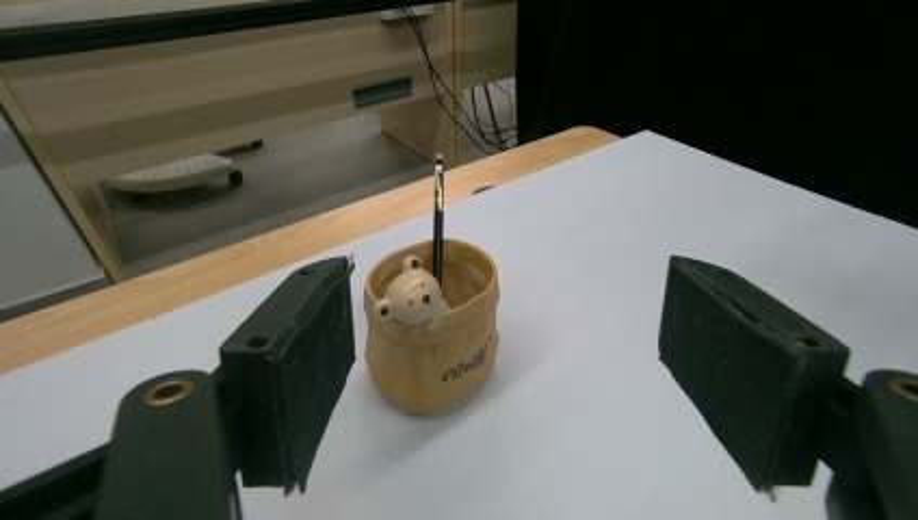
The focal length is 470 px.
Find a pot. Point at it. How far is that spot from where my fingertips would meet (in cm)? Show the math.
Where the fingertips would meet: at (500, 290), depth ≈ 11.4 cm
Pot: at (431, 334), depth ≈ 24.6 cm
Ahead = object depth − fingertip depth = 24.6 − 11.4 = 13.2 cm
Right of the fingertips ≈ -2.4 cm
Down from the fingertips ≈ 3.2 cm
Distance = √(ahead² + right² + down²) = √(13.2² + (-2.4)² + 3.2²) = 13.8 cm
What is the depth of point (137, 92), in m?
1.146
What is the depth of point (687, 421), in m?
0.279
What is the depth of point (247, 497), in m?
0.247
